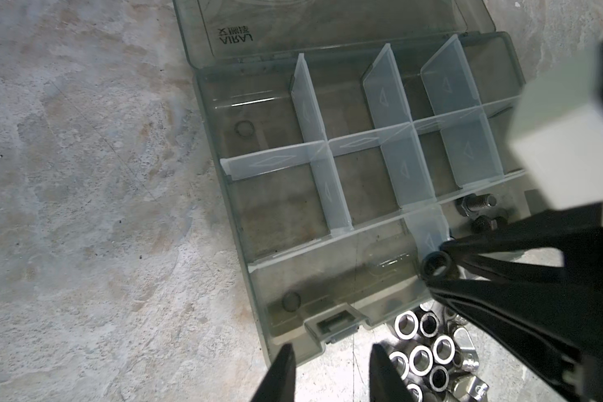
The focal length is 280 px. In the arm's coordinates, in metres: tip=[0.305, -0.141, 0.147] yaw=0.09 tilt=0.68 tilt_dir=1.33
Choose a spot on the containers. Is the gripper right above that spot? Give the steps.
Containers: at (280, 205)
Going straight down, the gripper lands at: (284, 296)
Error right in the image ≈ -0.006 m
Error up in the image ≈ 0.070 m
Image right, in the arm's axes = (cos(yaw), sin(yaw)) = (cos(0.09), sin(0.09)) = (0.996, 0.090)
Image up, in the arm's axes = (-sin(yaw), cos(yaw)) = (-0.090, 0.996)
Move = error right × image right + error up × image up = -0.006 × (0.996, 0.090) + 0.070 × (-0.090, 0.996) = (-0.012, 0.069) m
Target = tip + move = (0.305, -0.141) + (-0.012, 0.069) = (0.293, -0.072) m
Length of the move = √((-0.012)² + 0.069²) = 0.070 m
Lined up (within 0.02 m)? 0.070 ≥ 0.02, so no
